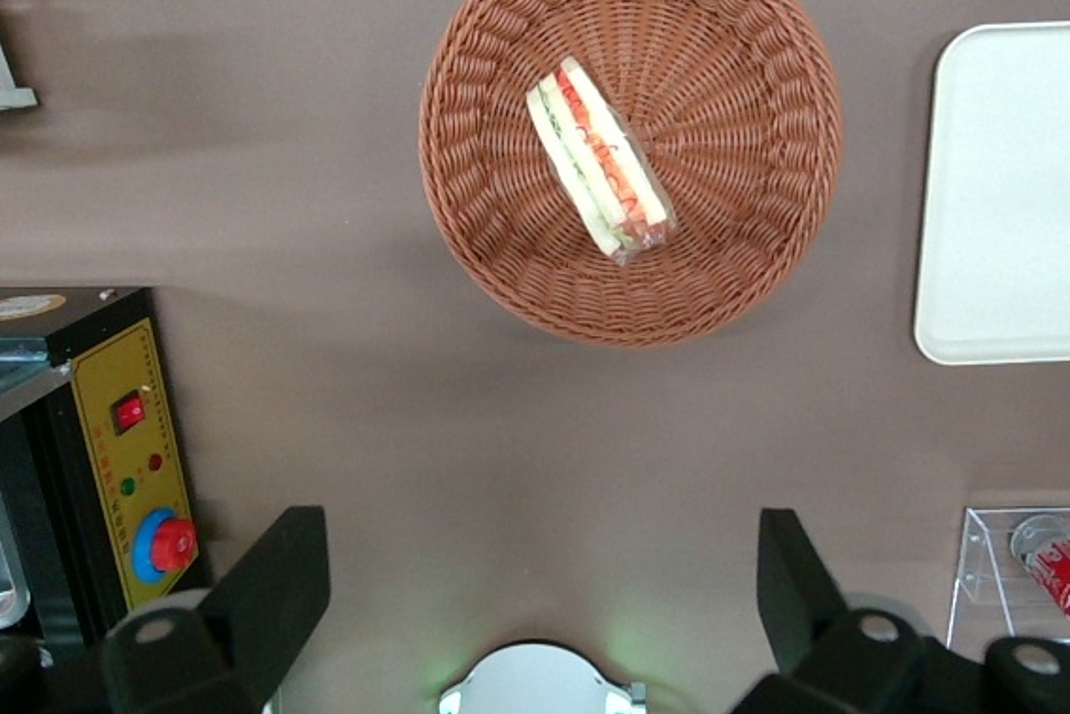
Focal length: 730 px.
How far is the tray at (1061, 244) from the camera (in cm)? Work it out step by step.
Actual size ≈ 26.5 cm
Opposite edges: (1058, 23), (1058, 357)
Apparent size = 357 - 23 = 334 px
Depth = focal length * actual size / apparent size = 730 * 26.5 / 334 = 57.9 cm
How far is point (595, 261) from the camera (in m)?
0.578
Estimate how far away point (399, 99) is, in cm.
55.5
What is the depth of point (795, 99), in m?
0.515
